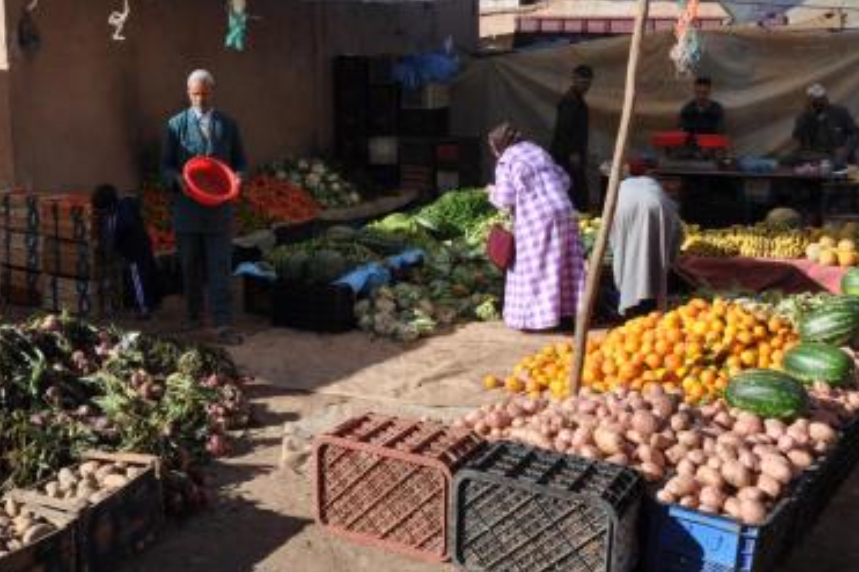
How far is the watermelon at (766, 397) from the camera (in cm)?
478.1
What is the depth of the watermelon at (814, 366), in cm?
533.2
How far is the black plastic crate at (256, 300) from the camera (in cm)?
901.6
